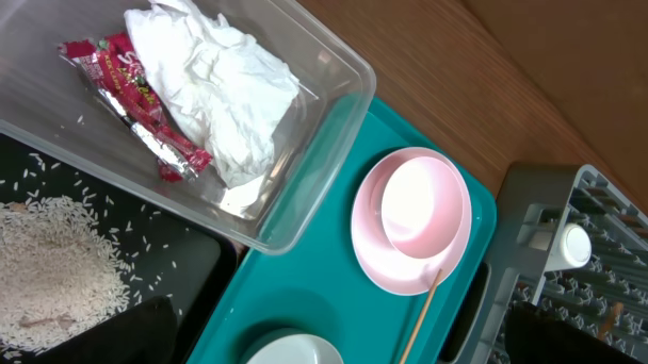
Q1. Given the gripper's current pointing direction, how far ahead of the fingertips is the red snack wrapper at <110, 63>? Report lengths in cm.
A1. 21.8

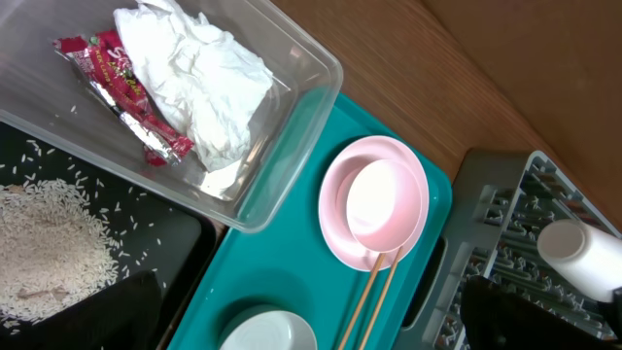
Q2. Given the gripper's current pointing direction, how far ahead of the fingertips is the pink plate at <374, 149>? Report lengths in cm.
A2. 33.6

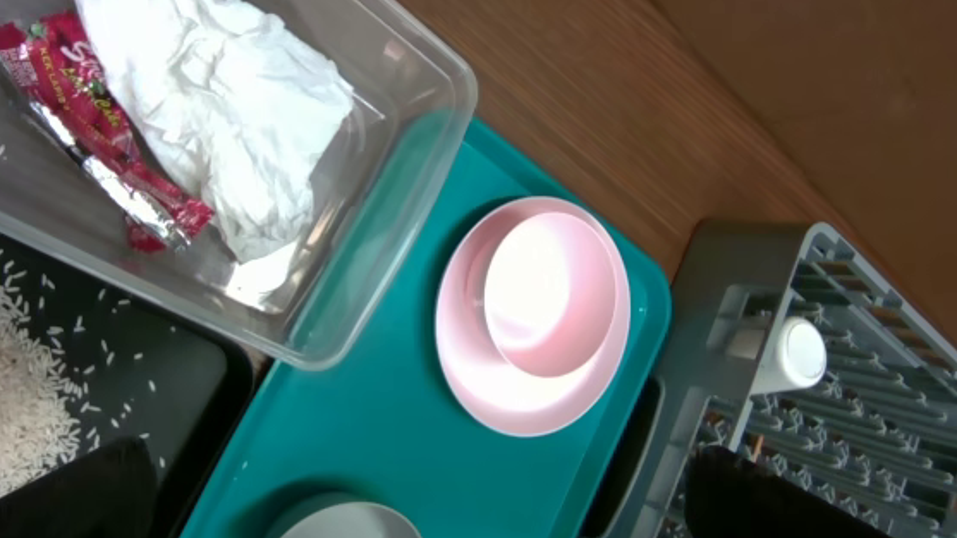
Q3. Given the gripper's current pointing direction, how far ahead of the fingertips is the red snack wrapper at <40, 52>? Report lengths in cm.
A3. 21.9

